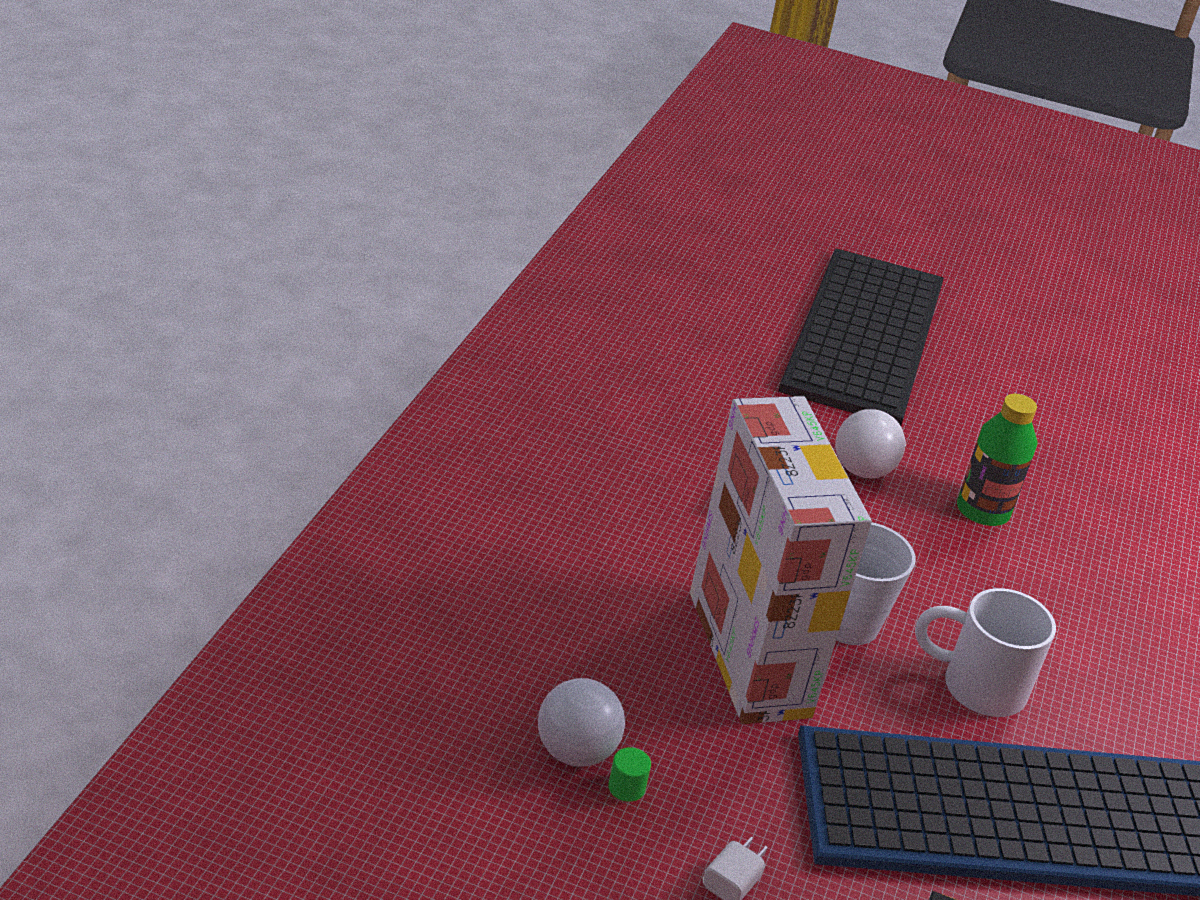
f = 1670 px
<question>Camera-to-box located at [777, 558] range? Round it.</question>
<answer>~1.3 m</answer>
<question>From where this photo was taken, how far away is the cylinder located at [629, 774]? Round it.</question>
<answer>~1.2 m</answer>
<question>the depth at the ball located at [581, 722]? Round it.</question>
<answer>~1.2 m</answer>
